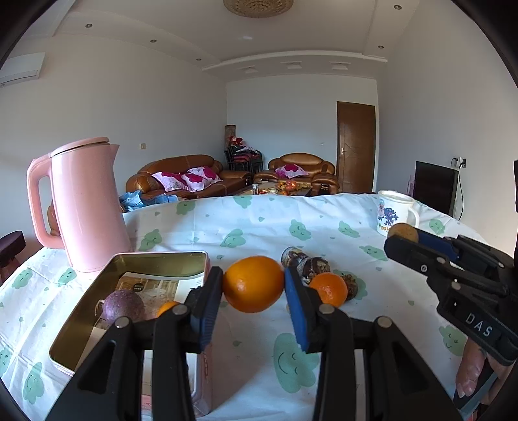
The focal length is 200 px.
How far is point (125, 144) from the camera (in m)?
2.15
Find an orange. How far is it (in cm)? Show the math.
Position in the image: (254, 281)
Edges: (225, 296), (283, 272)
Apparent span = √((283 - 225)² + (296 - 272)²) = 63 px
True span ≈ 3.6 cm
Depth = focal length · true span / apparent span = 200 · 3.6 / 63 = 11.4 cm
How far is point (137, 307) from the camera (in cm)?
16.7
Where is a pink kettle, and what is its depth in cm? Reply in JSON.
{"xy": [97, 208], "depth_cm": 24.8}
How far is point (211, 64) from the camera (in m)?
3.07
